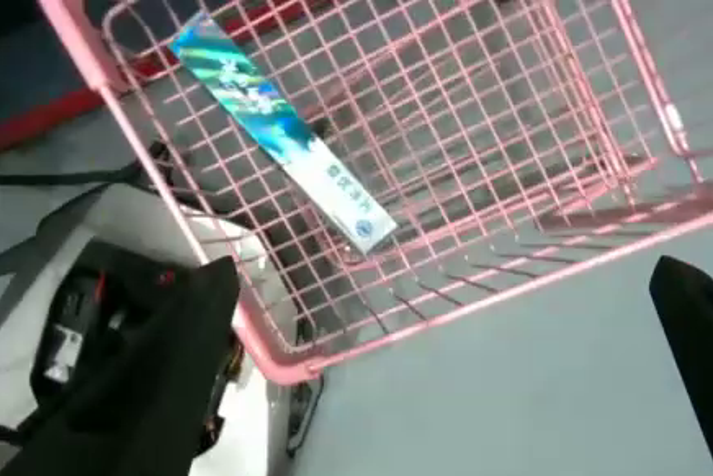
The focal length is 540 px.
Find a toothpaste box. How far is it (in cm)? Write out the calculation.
Position in the image: (211, 56)
Opposite edges: (265, 149), (299, 118)
Apparent size = √((299 − 265)² + (149 − 118)²) = 46 px
Real size ≈ 3.8 cm
Depth = focal length × real size / apparent size = 540 × 3.8 / 46 = 44.6 cm
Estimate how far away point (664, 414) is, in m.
1.105
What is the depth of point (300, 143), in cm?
43.8
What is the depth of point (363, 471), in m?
1.106
